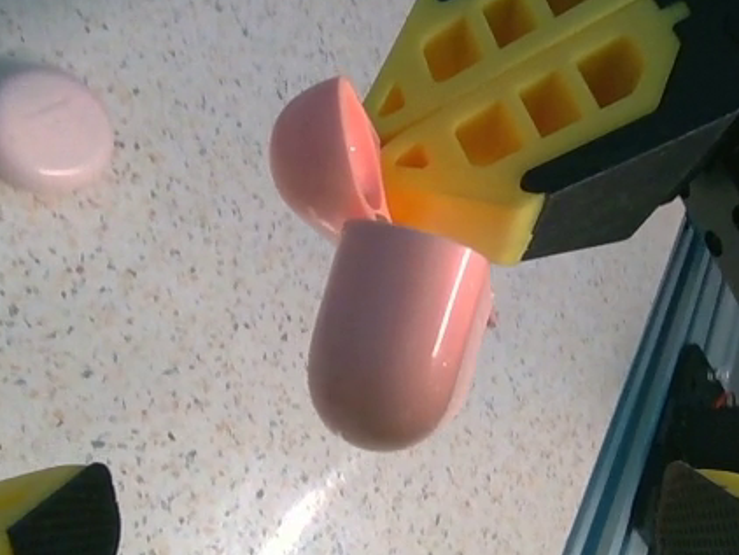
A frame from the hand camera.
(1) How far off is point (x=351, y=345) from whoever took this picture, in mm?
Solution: 87 millimeters.
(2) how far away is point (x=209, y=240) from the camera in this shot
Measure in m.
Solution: 0.310 meters.
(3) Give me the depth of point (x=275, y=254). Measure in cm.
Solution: 33.2 centimeters.
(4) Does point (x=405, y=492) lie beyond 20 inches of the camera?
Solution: No.
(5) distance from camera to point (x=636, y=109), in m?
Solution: 0.111 meters.
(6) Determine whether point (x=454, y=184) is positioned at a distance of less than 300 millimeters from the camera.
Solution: Yes.
